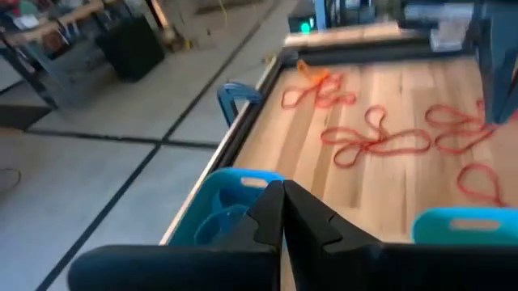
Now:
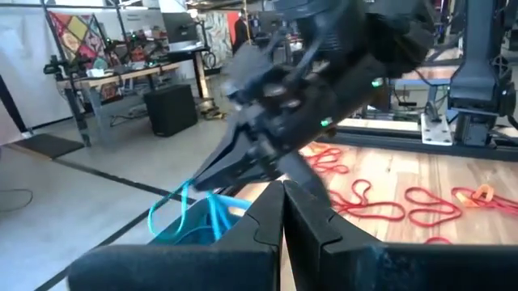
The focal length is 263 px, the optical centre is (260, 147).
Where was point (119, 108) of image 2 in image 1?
[72, 60]
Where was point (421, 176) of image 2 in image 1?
[438, 90]
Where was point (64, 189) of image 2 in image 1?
[49, 159]
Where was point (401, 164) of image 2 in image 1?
[414, 79]
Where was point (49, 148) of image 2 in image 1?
[14, 119]
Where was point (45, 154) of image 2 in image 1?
[13, 127]
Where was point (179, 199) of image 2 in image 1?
[171, 144]
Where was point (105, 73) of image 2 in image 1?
[39, 19]
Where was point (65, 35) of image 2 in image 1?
out of view
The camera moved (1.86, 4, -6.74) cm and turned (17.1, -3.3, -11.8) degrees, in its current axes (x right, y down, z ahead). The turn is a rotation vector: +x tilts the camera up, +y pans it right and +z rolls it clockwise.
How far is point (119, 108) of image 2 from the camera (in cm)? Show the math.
Match in image 1: (72, 60)
Lens distortion: small
With the camera's turn undone = (72, 60) rotated by (-17.1, 3.3, 11.8) degrees = (117, 112)
Shift in y = 112 - 108 = 4 px, too small to triangulate
Estimated depth ~ 334.9 cm
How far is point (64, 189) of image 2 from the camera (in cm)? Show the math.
Match in image 1: (49, 159)
Lens distortion: small
With the camera's turn undone = (49, 159) rotated by (-17.1, 3.3, 11.8) degrees = (60, 195)
Shift in y = 195 - 189 = 6 px, too small to triangulate
Estimated depth ~ 237.0 cm
